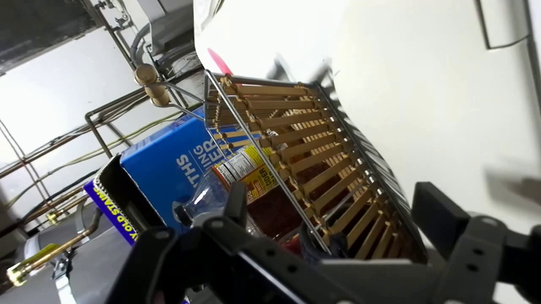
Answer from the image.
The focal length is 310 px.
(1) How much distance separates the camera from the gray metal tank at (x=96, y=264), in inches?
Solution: 41 in.
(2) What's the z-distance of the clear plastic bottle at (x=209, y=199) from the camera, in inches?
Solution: 16 in.
